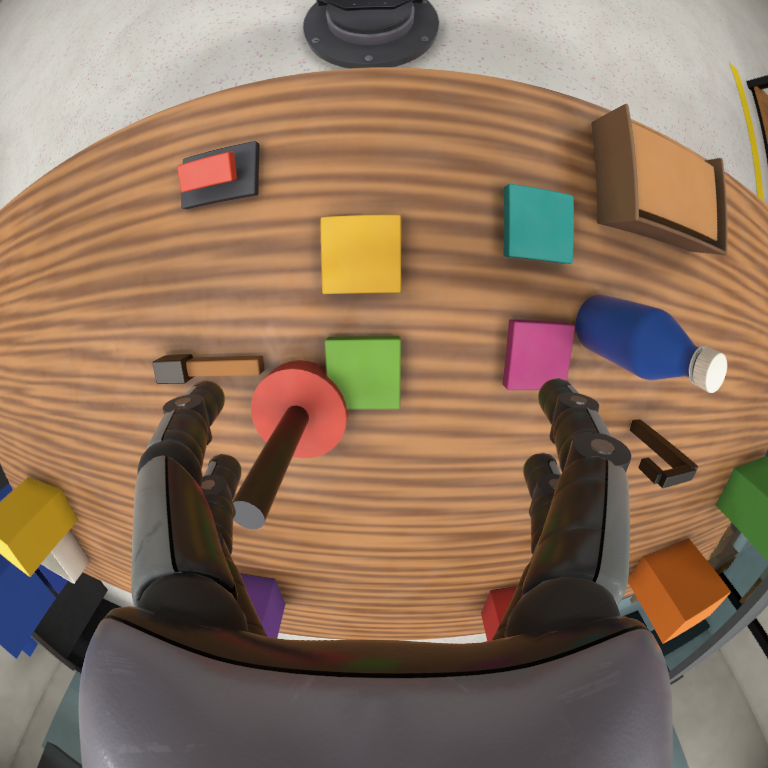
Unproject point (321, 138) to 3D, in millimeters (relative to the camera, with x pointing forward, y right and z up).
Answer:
(259, -62, 244)

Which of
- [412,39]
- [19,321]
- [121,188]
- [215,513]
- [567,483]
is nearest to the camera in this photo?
[567,483]

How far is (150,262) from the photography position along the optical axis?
298 millimetres

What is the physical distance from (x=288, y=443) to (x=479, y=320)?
0.222 metres

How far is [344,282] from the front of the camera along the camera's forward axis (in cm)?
29.6

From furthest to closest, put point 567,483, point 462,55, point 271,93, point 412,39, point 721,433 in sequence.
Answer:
point 462,55, point 412,39, point 721,433, point 271,93, point 567,483

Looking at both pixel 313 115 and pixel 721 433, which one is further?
pixel 721 433

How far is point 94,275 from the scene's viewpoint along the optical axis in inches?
11.71

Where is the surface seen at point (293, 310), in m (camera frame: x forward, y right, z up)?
(0.323, -0.093, 0.076)

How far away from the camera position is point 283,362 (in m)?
0.343

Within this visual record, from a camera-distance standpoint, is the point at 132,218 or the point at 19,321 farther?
the point at 19,321

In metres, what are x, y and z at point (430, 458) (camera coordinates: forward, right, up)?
(0.385, 0.056, -0.090)

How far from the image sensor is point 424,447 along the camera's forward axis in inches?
14.93

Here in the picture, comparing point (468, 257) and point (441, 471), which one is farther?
point (441, 471)

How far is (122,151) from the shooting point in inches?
9.50

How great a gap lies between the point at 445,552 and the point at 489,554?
75mm

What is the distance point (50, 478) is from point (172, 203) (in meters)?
0.665

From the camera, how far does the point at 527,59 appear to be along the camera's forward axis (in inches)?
27.47

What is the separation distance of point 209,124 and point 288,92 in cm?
9.4

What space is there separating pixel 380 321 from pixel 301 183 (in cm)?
16.5

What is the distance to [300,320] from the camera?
326 mm

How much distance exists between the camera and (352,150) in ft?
0.867

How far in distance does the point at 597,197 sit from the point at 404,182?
0.717ft
